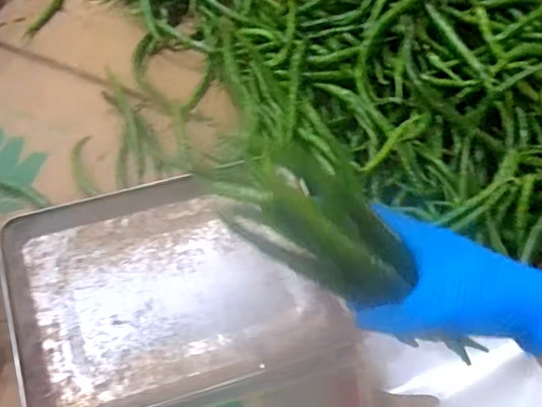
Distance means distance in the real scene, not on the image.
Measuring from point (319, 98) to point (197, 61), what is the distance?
201mm

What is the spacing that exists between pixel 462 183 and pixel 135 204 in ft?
1.27

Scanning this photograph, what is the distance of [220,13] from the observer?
888 millimetres

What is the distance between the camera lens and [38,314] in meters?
0.50

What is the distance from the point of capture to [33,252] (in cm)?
53.7

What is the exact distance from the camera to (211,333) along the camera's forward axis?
51.1cm

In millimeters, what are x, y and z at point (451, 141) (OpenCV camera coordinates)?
(218, -70, 720)

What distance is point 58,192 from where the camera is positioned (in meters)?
0.69

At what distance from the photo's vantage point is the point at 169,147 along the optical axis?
0.77 metres

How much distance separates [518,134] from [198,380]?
1.697 feet

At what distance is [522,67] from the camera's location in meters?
0.74

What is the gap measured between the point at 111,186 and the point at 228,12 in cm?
34.9

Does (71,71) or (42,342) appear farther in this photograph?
(71,71)

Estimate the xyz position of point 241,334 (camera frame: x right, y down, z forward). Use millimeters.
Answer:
(-30, 128, 511)

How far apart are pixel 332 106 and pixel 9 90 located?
0.46 metres

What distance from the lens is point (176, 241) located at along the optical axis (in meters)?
0.57

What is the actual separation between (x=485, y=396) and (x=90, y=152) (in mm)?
566

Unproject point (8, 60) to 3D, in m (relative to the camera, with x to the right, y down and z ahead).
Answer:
(-0.390, -0.205, 0.808)

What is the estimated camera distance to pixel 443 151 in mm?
717

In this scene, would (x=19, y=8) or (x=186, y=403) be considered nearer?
(x=186, y=403)
